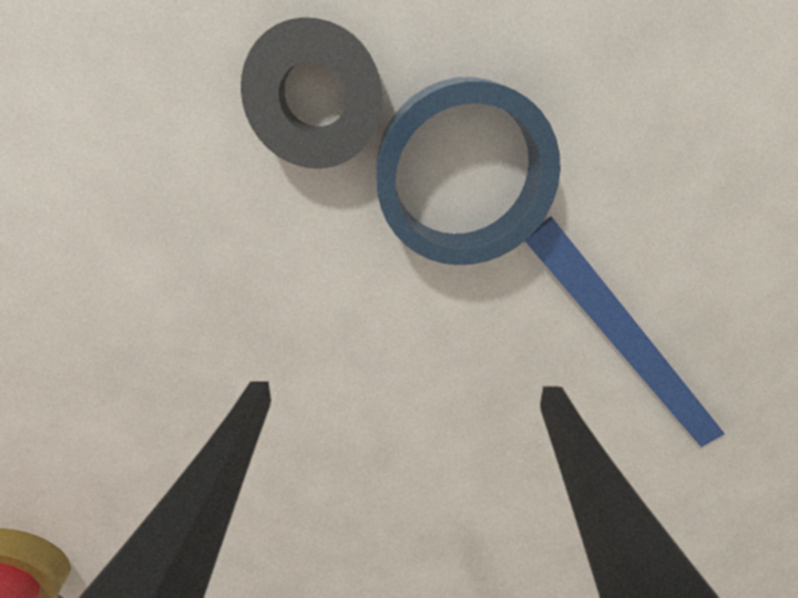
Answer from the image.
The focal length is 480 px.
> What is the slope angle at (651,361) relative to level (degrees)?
0
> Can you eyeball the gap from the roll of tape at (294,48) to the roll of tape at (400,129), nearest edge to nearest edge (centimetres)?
0.6
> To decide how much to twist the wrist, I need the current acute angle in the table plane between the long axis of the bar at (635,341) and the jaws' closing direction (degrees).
47
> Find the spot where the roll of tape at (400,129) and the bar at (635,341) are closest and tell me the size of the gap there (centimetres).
1.0
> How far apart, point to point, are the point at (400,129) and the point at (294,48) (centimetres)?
6.0
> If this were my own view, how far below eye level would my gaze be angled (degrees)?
61
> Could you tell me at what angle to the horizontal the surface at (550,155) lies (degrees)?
0
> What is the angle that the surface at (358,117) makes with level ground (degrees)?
0
